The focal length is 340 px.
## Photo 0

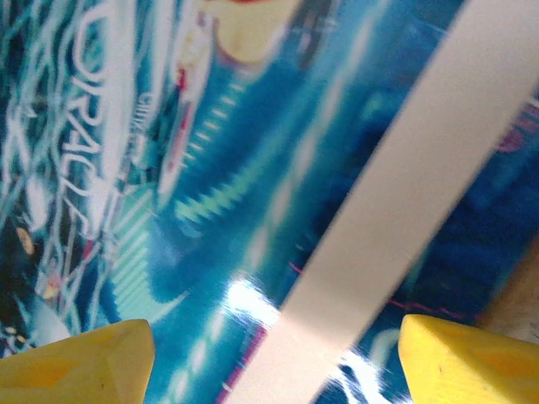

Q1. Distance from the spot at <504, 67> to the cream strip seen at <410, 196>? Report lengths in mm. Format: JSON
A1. {"answer_mm": 39}

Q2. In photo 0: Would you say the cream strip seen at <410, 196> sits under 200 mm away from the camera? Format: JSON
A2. {"answer": true}

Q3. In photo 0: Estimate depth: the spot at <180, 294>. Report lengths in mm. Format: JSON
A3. {"answer_mm": 132}

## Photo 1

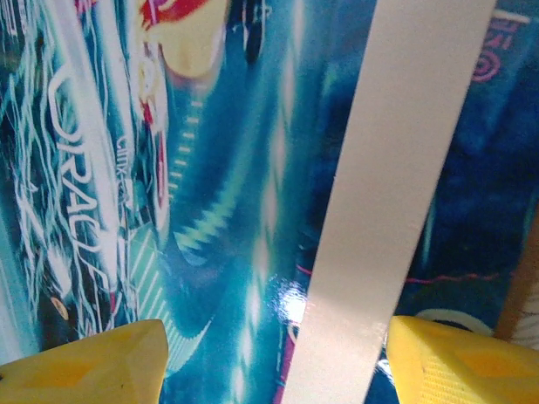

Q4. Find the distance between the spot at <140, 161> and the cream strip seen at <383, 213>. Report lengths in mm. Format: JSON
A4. {"answer_mm": 93}

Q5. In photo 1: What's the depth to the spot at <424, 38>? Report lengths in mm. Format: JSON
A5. {"answer_mm": 75}

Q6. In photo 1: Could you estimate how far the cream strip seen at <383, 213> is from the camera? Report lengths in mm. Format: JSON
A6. {"answer_mm": 87}

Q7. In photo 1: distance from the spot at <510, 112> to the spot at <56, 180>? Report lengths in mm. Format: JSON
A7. {"answer_mm": 179}

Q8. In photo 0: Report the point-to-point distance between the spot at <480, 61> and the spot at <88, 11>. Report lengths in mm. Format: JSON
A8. {"answer_mm": 150}

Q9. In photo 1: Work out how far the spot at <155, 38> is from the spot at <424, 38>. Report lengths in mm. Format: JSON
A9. {"answer_mm": 87}

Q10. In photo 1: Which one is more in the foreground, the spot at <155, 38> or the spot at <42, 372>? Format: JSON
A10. {"answer": "spot at <42, 372>"}

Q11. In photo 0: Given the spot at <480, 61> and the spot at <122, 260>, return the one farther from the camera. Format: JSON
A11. {"answer": "spot at <122, 260>"}

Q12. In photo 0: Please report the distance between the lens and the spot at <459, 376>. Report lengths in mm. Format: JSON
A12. {"answer_mm": 66}

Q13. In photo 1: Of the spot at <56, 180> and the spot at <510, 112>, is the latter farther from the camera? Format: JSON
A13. {"answer": false}

